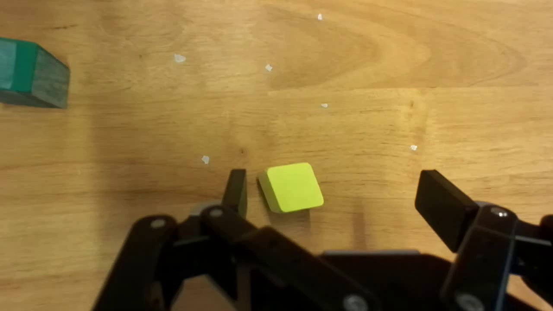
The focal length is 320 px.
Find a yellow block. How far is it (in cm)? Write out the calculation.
Location: (295, 188)
Opposite edges: (262, 193), (318, 182)
Size in the image = √((318 - 262)² + (193 - 182)²) = 57 px
Physical size ≈ 3.9 cm
Depth = focal length · physical size / size in the image = 320 · 3.9 / 57 = 21.9 cm
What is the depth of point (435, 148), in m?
0.260
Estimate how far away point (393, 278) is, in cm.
8.7
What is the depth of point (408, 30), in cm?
26.7
